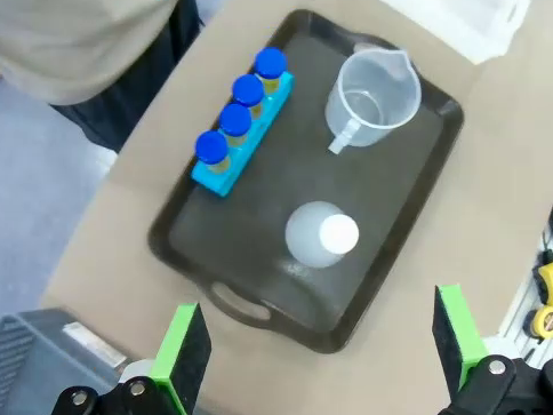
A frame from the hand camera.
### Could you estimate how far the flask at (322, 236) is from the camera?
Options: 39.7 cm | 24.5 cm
39.7 cm

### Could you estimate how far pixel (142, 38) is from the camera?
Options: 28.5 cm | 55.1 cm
55.1 cm

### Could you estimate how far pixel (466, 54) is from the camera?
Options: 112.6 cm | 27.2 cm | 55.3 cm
55.3 cm

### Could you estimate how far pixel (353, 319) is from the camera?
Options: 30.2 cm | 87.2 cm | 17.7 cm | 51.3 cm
51.3 cm

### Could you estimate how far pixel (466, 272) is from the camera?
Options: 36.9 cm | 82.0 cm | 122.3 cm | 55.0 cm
55.0 cm

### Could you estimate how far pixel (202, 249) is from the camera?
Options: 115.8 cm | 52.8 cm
52.8 cm

